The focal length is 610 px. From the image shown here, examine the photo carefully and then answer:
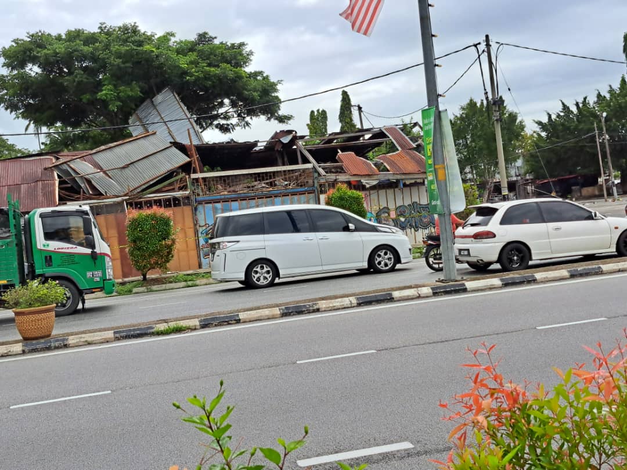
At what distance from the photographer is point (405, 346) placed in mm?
7047

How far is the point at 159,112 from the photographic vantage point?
3200cm

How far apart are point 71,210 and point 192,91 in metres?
24.2

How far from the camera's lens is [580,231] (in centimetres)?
1320

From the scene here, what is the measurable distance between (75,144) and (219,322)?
31.7 m

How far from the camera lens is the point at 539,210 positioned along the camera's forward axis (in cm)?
1303

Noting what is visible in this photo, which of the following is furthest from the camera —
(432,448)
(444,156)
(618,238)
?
(618,238)

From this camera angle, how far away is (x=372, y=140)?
2728 cm

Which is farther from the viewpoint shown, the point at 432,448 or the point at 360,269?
the point at 360,269

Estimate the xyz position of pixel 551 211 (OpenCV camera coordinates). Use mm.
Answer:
(5137, -508, 13117)

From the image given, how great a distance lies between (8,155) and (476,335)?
46.5 metres

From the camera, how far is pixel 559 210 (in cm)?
1318

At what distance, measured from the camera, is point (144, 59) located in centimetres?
3356

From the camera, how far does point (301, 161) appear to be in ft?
82.8

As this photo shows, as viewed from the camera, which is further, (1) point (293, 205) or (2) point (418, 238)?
(2) point (418, 238)

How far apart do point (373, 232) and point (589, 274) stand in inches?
214

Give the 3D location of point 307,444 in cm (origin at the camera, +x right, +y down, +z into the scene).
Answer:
(-4, 148, 427)

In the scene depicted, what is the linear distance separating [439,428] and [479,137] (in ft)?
203

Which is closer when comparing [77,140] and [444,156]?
[444,156]

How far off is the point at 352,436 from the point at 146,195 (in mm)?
19148

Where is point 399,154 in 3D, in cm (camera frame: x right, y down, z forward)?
(359, -340, 2545)

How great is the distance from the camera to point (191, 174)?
22.8 metres

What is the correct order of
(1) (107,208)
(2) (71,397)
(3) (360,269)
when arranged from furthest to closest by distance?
(1) (107,208) > (3) (360,269) > (2) (71,397)
